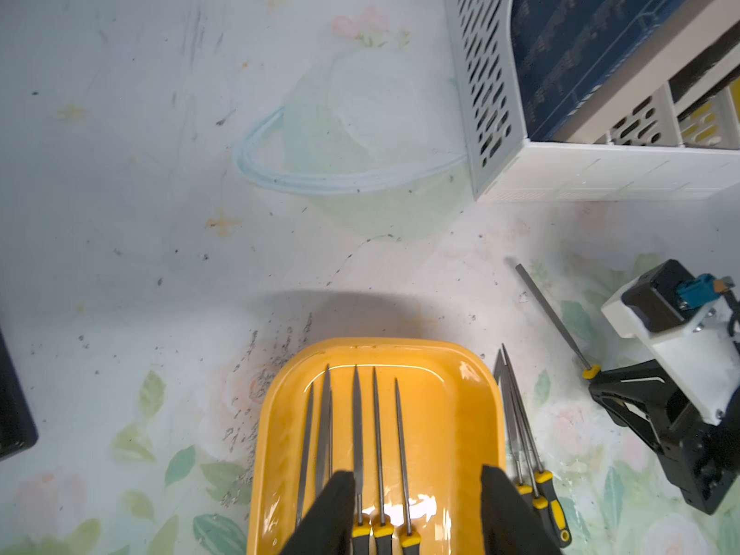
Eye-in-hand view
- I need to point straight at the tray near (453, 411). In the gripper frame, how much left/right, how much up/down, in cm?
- Shift 3.3 centimetres to the right and 12.7 centimetres down.
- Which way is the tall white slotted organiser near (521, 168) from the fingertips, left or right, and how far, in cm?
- I'd say 9.2 centimetres to the right.
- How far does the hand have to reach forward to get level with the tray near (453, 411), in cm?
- 14.7 centimetres in the pointing direction.
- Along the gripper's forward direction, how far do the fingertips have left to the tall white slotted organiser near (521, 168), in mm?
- 229 millimetres along the approach axis.
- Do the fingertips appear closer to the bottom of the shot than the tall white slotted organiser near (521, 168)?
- Yes.
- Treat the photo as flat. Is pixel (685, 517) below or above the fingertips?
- In the photo, pixel (685, 517) is below the fingertips.
